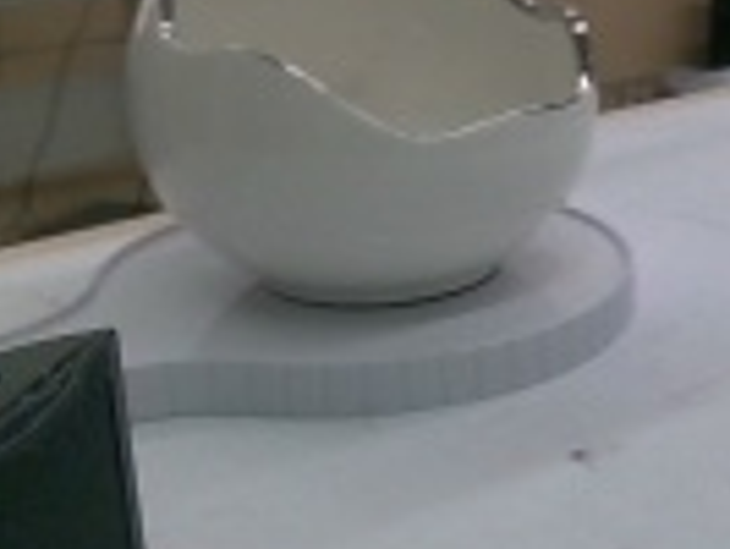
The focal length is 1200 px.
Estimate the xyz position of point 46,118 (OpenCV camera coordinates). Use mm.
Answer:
(-480, -242, 1989)

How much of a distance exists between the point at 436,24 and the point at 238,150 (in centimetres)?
11.1

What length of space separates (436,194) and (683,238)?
0.155 metres

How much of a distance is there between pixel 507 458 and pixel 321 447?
4.7 cm

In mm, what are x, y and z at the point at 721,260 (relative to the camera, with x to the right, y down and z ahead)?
(125, -5, 405)

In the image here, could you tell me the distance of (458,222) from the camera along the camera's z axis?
0.321 m

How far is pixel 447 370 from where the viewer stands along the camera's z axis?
0.316 metres

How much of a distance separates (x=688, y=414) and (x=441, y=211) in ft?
0.276

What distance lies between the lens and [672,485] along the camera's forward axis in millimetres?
268

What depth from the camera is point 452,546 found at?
0.252 meters

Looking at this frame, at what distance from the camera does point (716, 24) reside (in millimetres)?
3321

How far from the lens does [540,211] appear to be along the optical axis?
1.122 feet

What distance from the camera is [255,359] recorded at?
32.0 centimetres

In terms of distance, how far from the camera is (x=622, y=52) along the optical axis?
10.604 ft

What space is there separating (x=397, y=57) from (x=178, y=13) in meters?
0.075

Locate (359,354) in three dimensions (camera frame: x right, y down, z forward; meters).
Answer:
(0.000, 0.021, 0.318)

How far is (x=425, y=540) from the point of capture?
0.255 metres

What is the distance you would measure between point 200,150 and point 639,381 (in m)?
0.132
